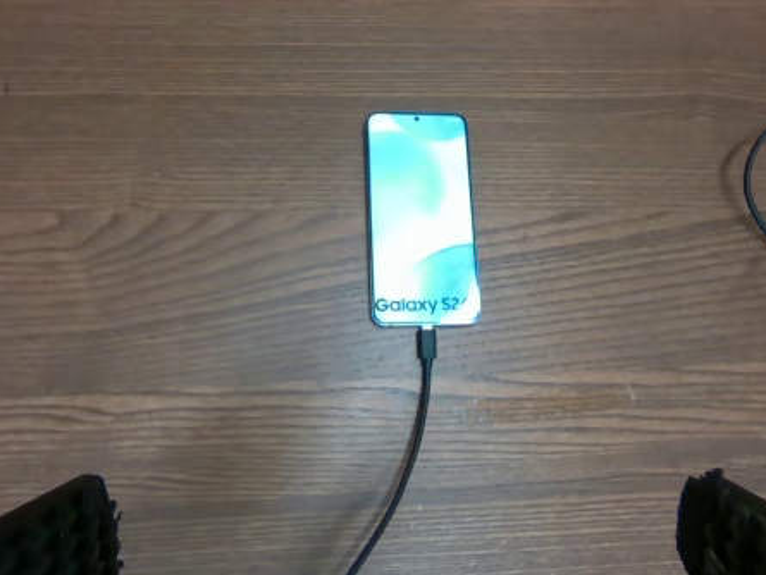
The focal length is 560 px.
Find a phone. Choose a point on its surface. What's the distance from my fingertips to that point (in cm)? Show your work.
Where the fingertips would meet: pixel (381, 509), depth ≈ 9.5 cm
Phone: pixel (426, 291), depth ≈ 38.6 cm
Forward = object depth − fingertip depth = 38.6 − 9.5 = 29.1 cm
Right of the fingertips ≈ 2.8 cm
Down from the fingertips ≈ -4.7 cm
Straight-line distance = √(forward² + right² + down²) = √(29.1² + 2.8² + (-4.7)²) = 29.6 cm
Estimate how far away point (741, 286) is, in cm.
42.5
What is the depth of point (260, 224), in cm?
39.0
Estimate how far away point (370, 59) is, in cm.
42.7
